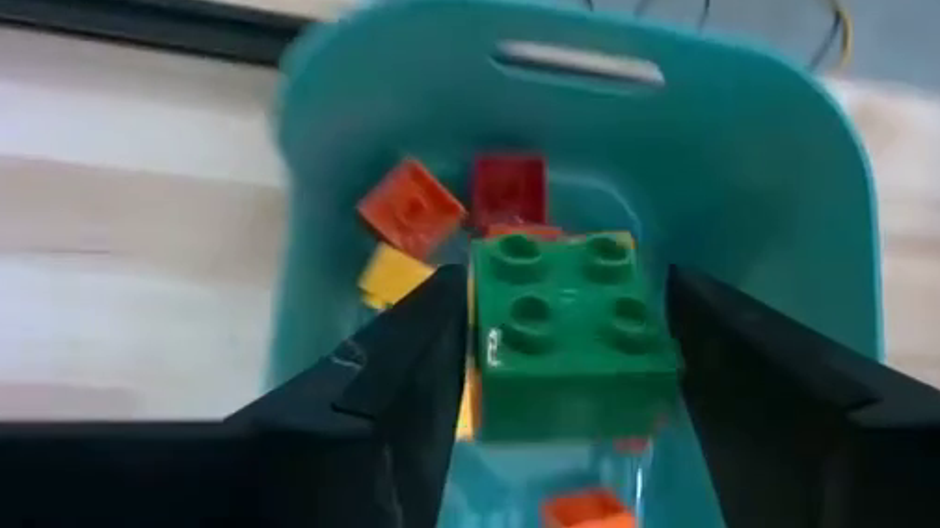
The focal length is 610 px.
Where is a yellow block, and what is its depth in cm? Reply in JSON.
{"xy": [397, 272], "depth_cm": 23.7}
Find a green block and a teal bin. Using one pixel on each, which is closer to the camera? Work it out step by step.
Green block: at (577, 354), depth ≈ 9.3 cm
Teal bin: at (706, 160), depth ≈ 24.1 cm
Depths: 9.3 < 24.1
Closer: green block
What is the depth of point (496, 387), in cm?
9.0
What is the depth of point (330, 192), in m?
0.221
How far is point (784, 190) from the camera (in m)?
0.219
